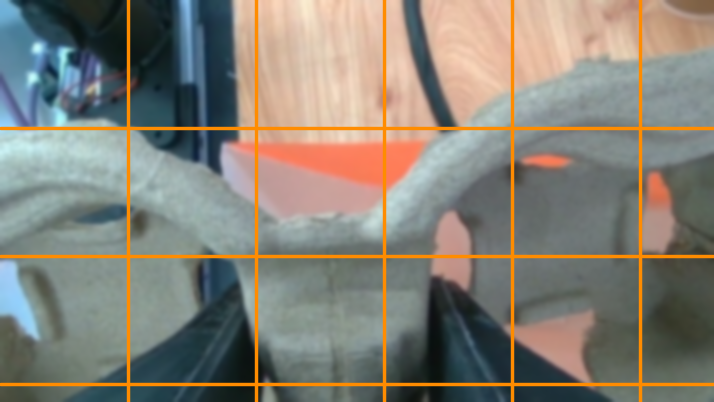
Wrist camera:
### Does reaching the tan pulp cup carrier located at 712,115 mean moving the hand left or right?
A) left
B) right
B) right

